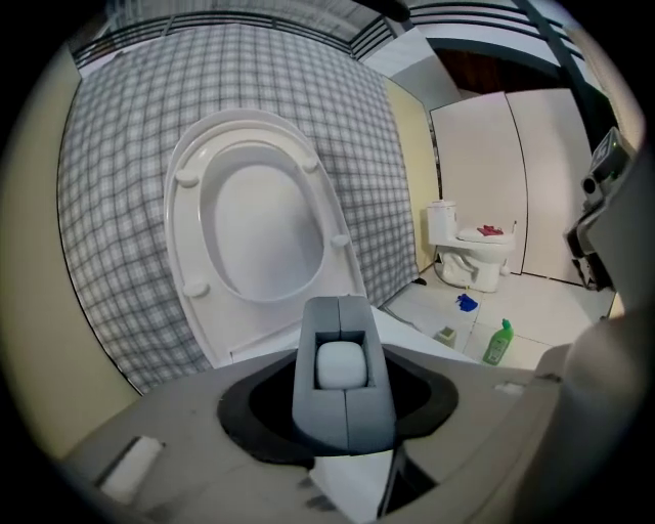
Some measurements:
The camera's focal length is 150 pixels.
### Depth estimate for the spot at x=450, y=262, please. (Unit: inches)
42.5 in

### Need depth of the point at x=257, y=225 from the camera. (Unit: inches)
12.0 in

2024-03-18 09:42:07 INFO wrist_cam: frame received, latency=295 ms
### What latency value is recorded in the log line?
The recorded latency is 295 ms.

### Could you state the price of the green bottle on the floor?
The price of the green bottle cannot be determined from the photo.

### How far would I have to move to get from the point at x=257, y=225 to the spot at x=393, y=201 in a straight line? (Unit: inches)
33.9 in

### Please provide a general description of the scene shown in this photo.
The wide-angle view shows a white toilet seat held up close to the camera in front of a grey and white checked fabric backdrop, with a grey gripper in the foreground. To the right, a white toilet stands on a pale tiled floor with a red item resting on top of it. A green bottle and a blue item lie or stand on the floor nearby.

